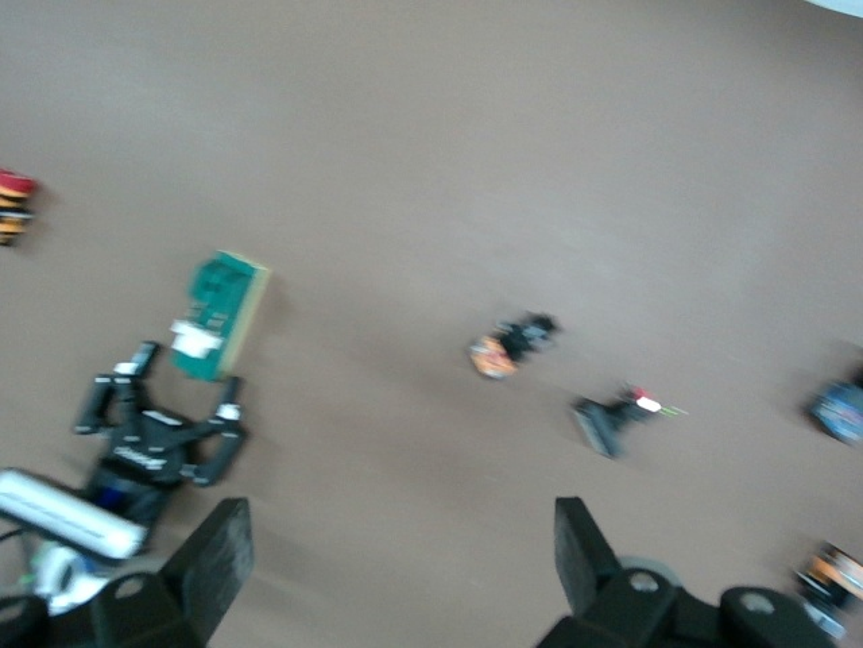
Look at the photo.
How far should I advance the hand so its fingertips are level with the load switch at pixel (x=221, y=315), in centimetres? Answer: 32.6
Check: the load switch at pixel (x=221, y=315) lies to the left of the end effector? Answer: Yes
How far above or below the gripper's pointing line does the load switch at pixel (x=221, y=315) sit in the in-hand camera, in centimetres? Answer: up by 3.2
